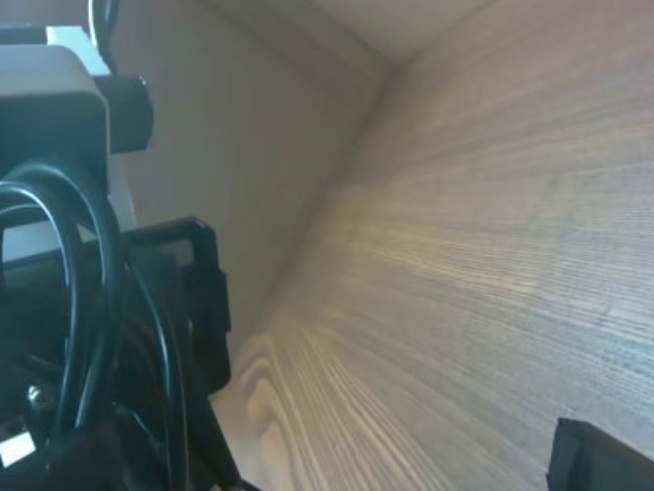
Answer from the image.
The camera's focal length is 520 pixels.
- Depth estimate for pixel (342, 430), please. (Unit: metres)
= 0.471
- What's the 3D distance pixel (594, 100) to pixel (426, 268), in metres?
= 0.197
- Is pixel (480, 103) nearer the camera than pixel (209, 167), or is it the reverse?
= pixel (480, 103)
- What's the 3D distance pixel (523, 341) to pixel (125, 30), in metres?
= 0.840
